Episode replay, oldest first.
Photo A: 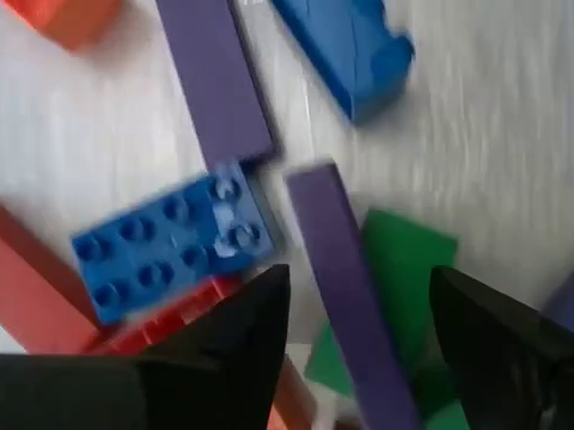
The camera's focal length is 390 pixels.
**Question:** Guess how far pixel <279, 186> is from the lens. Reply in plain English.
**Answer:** Pixel <279, 186> sits 14.2 centimetres from the camera.

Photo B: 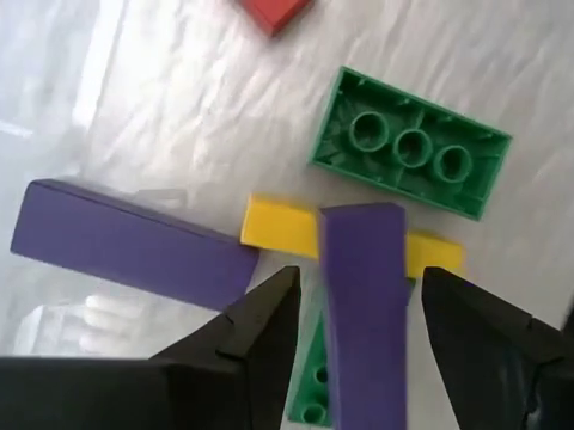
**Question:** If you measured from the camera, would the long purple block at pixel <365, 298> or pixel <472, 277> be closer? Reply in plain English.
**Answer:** Between the long purple block at pixel <365, 298> and pixel <472, 277>, the one that comes first in depth is the long purple block at pixel <365, 298>.

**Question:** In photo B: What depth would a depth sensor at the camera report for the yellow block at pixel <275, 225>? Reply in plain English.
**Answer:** From the lens, the yellow block at pixel <275, 225> is about 12.9 centimetres away.

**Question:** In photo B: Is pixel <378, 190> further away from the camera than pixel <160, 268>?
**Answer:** Yes

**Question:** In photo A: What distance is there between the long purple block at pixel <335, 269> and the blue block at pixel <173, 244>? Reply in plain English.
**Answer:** The segment joining the long purple block at pixel <335, 269> and the blue block at pixel <173, 244> has a length of 5.4 centimetres.

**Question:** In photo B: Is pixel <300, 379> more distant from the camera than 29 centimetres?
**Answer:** No

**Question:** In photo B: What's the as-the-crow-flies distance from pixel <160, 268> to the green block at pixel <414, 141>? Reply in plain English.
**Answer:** The distance separating pixel <160, 268> and the green block at pixel <414, 141> is roughly 9.4 centimetres.

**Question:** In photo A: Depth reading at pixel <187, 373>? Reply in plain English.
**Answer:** Pixel <187, 373> sits 4.8 centimetres from the camera.

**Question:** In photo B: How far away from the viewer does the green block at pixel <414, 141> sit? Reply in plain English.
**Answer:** The green block at pixel <414, 141> has a depth from the camera of 12.8 centimetres.

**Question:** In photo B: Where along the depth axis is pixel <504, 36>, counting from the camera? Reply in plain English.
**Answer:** The camera depth at pixel <504, 36> is 14.9 centimetres.

